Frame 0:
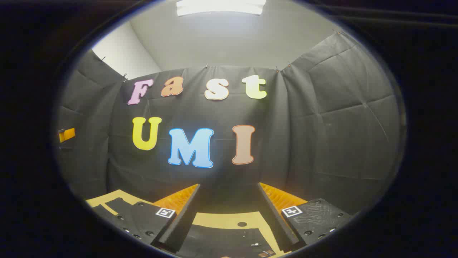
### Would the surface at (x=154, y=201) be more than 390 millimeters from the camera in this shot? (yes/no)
Yes

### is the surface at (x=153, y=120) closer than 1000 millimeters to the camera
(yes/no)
Yes

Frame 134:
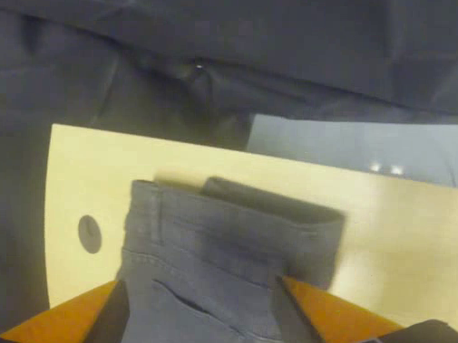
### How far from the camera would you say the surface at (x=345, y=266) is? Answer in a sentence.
Looking through the camera, the surface at (x=345, y=266) is about 199 millimeters away.

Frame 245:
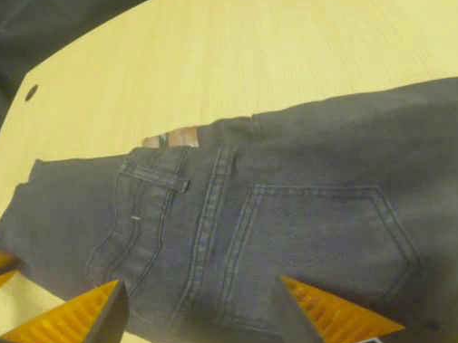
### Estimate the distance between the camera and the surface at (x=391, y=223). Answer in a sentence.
The distance between the lens and the surface at (x=391, y=223) is 137 millimeters.

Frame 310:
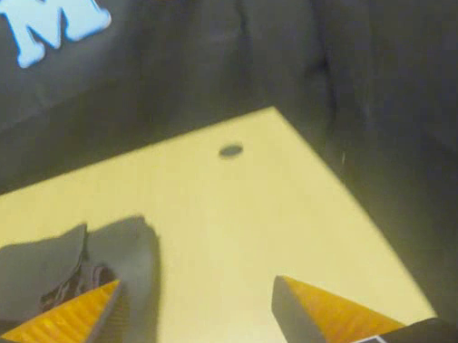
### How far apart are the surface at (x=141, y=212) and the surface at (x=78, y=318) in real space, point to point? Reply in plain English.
Straight-line distance, the surface at (x=141, y=212) to the surface at (x=78, y=318): 418 millimeters.

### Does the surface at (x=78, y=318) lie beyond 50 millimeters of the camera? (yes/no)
Yes

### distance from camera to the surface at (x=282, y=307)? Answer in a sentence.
From the lens, the surface at (x=282, y=307) is about 129 millimeters away.

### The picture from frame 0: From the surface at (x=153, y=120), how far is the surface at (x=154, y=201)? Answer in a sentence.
The segment joining the surface at (x=153, y=120) and the surface at (x=154, y=201) has a length of 773 millimeters.

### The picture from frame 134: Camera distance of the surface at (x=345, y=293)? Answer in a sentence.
The surface at (x=345, y=293) appears at a camera distance of 196 millimeters.

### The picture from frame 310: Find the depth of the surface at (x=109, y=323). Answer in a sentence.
The range from the camera to the surface at (x=109, y=323) is 99 millimeters.

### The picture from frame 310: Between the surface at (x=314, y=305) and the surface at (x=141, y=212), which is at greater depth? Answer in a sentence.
Of the surface at (x=314, y=305) and the surface at (x=141, y=212), the more distant from the viewpoint is the surface at (x=141, y=212).

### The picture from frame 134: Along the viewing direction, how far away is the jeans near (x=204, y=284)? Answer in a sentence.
Seen from the camera, the jeans near (x=204, y=284) lie at a depth of 219 millimeters.

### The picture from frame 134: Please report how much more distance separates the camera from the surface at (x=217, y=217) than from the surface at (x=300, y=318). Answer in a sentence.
The distance from the camera to the surface at (x=217, y=217) exceeds that to the surface at (x=300, y=318) by 106 millimeters.

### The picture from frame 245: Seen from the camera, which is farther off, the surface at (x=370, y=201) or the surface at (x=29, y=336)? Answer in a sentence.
Comparing the surface at (x=370, y=201) with the surface at (x=29, y=336), the object at greater depth is the surface at (x=370, y=201).

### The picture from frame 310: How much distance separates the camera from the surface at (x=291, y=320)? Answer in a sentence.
The camera's distance to the surface at (x=291, y=320) comes out to 114 millimeters.

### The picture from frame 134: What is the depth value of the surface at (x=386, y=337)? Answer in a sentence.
The estimated depth of the surface at (x=386, y=337) from the camera is 73 millimeters.

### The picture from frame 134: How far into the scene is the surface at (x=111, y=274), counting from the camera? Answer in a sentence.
In camera coordinates, the surface at (x=111, y=274) has a depth of 339 millimeters.

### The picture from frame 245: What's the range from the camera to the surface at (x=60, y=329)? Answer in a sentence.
From the look of it, the surface at (x=60, y=329) is 81 millimeters from the camera.

